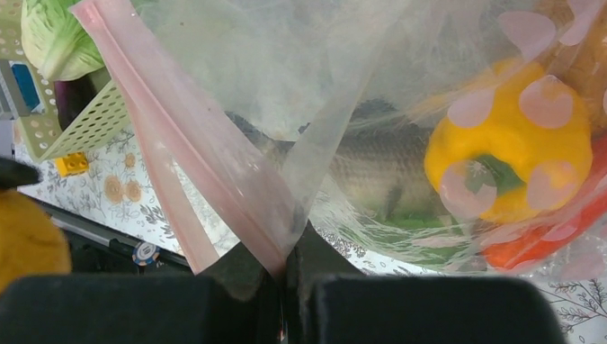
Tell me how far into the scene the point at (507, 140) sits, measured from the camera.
Approximately 0.198 m.
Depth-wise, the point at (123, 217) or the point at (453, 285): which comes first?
It's the point at (453, 285).
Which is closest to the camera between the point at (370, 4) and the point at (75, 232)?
Going with the point at (370, 4).
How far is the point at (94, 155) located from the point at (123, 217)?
About 0.095 m.
